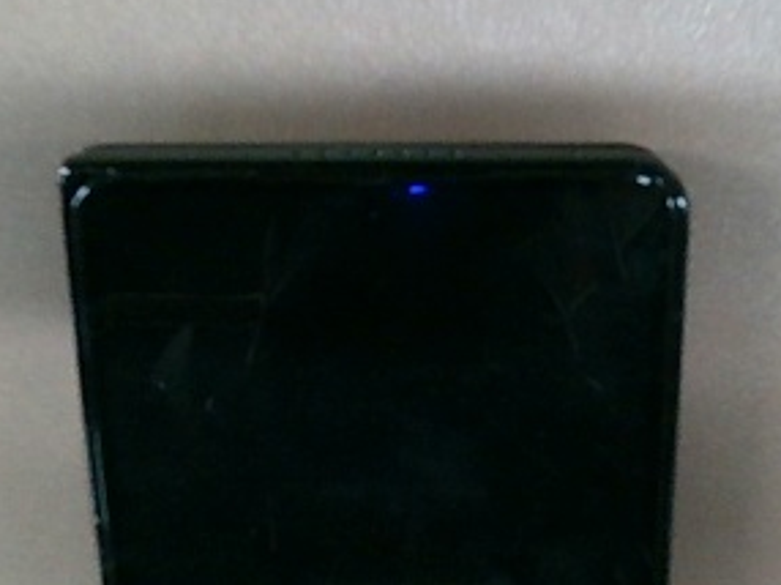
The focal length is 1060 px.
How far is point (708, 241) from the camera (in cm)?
13.0
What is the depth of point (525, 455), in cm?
12.2
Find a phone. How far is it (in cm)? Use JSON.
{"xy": [380, 373], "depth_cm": 12.0}
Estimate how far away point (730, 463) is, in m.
0.14
